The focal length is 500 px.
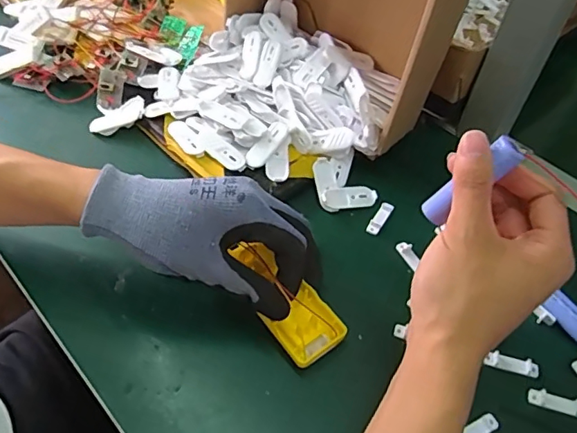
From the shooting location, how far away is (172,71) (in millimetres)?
501

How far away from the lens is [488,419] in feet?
1.039

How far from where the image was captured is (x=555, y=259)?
262 mm

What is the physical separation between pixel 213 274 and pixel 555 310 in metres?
0.244

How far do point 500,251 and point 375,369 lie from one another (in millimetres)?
125

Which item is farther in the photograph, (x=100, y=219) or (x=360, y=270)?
(x=360, y=270)

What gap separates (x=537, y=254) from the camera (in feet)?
0.866

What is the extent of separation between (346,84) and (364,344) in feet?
0.785

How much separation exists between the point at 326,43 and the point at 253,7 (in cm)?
8.9

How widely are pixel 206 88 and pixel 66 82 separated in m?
0.149

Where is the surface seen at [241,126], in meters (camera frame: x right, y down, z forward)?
(-0.042, -0.079, 0.440)

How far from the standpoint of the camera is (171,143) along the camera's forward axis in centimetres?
45.4

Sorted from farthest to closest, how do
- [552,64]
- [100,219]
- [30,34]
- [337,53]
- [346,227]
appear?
[552,64], [30,34], [337,53], [346,227], [100,219]

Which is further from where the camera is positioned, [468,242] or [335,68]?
[335,68]

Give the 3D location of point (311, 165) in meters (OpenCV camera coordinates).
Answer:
(0.020, -0.045, 0.440)

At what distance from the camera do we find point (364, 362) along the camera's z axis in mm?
342

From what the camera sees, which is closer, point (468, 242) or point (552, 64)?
point (468, 242)

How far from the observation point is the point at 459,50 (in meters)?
0.428

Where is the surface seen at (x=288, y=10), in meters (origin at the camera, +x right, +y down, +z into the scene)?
(0.000, -0.205, 0.498)

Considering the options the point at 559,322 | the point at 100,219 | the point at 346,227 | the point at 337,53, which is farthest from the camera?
the point at 337,53

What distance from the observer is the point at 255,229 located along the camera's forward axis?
317mm

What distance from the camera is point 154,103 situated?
48.0cm

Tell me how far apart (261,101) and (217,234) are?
0.640ft
